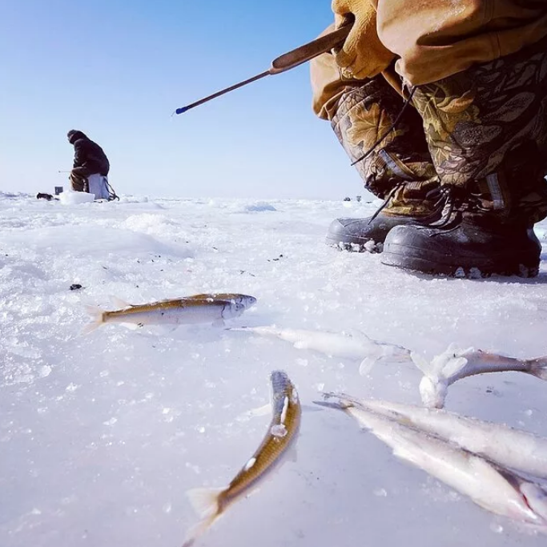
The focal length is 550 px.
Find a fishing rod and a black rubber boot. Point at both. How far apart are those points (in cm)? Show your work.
Fishing rod: pixel (284, 62), depth ≈ 96.5 cm
Black rubber boot: pixel (465, 244), depth ≈ 93.6 cm
Offset across the image ≈ 44.8 cm
Depth offset = 96.5 - 93.6 = 2.9 cm
Distance = √(offset across the image² + depth offset²) = √(44.8² + 2.9²) = 44.9 cm
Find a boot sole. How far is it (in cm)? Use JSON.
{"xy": [454, 265], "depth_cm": 93.7}
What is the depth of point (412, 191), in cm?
123.8
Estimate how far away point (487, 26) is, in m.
0.782
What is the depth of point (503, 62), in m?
0.824
